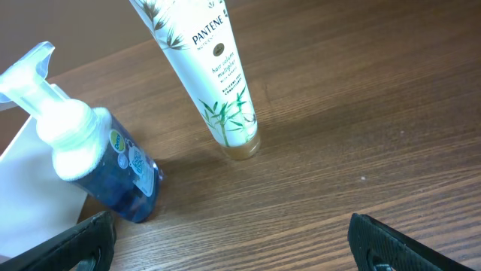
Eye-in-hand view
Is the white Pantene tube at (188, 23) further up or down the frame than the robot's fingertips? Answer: Up
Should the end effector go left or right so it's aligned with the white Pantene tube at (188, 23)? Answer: Left
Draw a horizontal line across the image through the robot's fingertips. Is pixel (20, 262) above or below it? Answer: Below
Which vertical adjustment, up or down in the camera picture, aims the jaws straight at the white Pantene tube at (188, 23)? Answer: Up
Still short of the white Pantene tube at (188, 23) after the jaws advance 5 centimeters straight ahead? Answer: Yes
